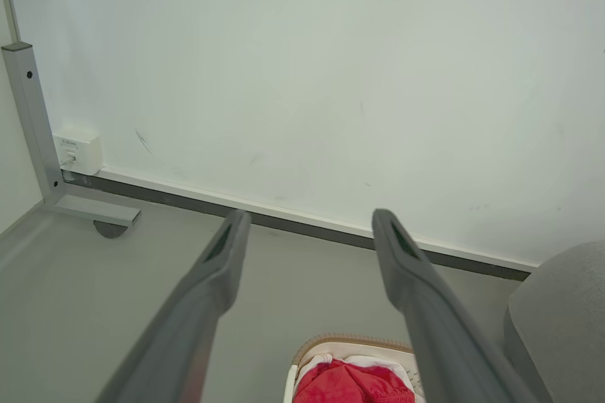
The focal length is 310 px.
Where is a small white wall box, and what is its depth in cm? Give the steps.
Location: (77, 152)
Endpoints: (78, 130), (78, 172)
Span in pixels = 172 − 130 = 42 px
Real span ≈ 10.0 cm
Distance from the camera = focal length × real span / span in pixels = 310 × 10.0 / 42 = 73.8 cm
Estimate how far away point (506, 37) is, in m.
0.555
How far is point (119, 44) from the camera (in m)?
0.604
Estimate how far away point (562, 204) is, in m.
0.746
